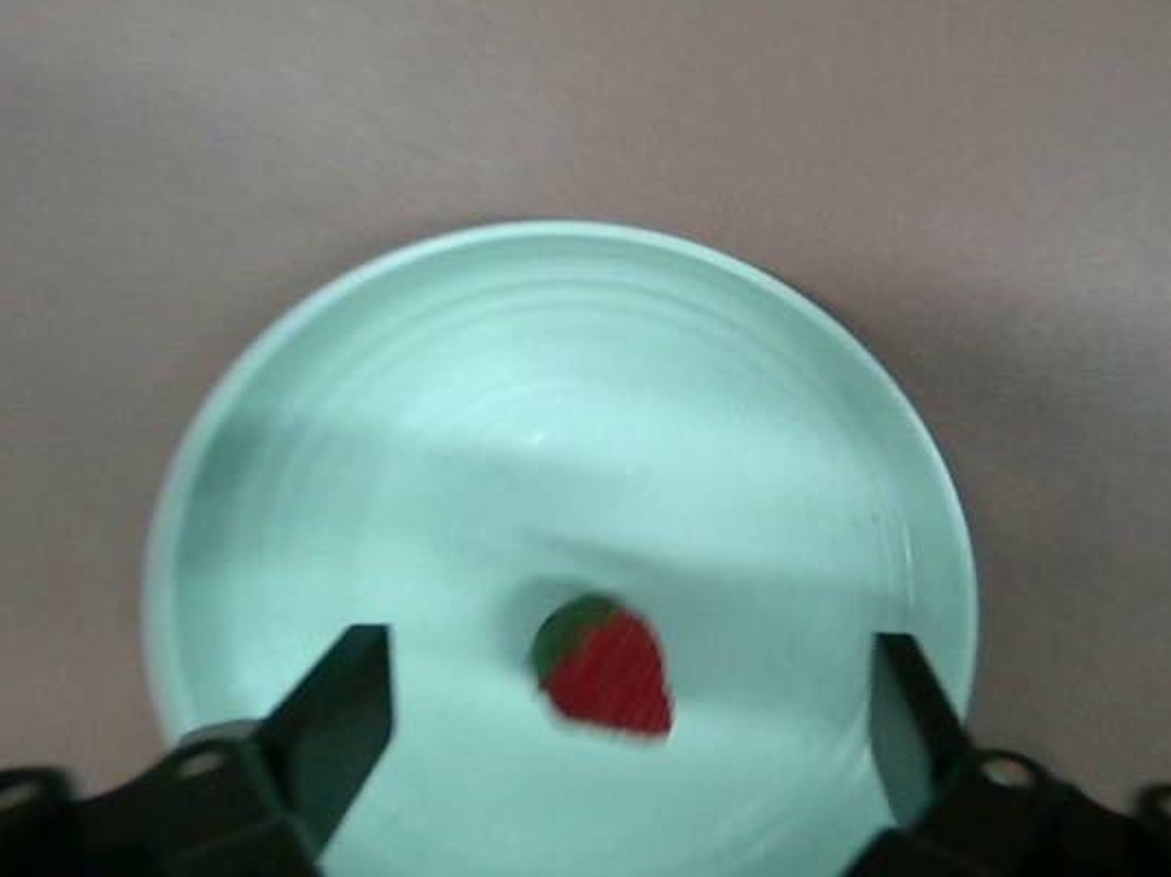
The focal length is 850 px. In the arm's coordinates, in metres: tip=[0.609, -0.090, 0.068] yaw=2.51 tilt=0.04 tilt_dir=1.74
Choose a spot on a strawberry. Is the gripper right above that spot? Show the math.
Strawberry: pixel (598, 663)
Spot straight below the gripper: (640, 570)
Gap right in the picture ~ -0.010 m
Gap up in the picture ~ -0.013 m
Picture right, in the arm's axes = (cos(yaw), sin(yaw)) = (cos(2.51), sin(2.51)) = (-0.807, 0.590)
Picture up, in the arm's axes = (-sin(yaw), cos(yaw)) = (-0.590, -0.807)
Move = gap right * picture right + gap up * picture up = -0.010 * (-0.807, 0.590) + (-0.013) * (-0.590, -0.807) = (0.016, 0.005) m
New position = tip + move = (0.609, -0.090) + (0.016, 0.005) = (0.625, -0.085) m
Distance to move = sqrt(0.016**2 + 0.005**2) = 0.017 m
Lined up (within 0.02 m)? 0.017 < 0.02, so yes
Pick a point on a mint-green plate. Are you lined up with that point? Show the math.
Mint-green plate: pixel (515, 418)
Spot straight below the gripper: (640, 570)
Gap right in the picture ~ -0.031 m
Gap up in the picture ~ 0.042 m
Picture right, in the arm's axes = (cos(yaw), sin(yaw)) = (cos(2.51), sin(2.51)) = (-0.807, 0.590)
Picture up, in the arm's axes = (-sin(yaw), cos(yaw)) = (-0.590, -0.807)
Move = gap right * picture right + gap up * picture up = -0.031 * (-0.807, 0.590) + 0.042 * (-0.590, -0.807) = (0.000, -0.052) m
New position = tip + move = (0.609, -0.090) + (0.000, -0.052) = (0.609, -0.142) m
Distance to move = sqrt(0.000**2 + (-0.052)**2) = 0.052 m
Lined up (within 0.02 m)? 0.052 >= 0.02, so no
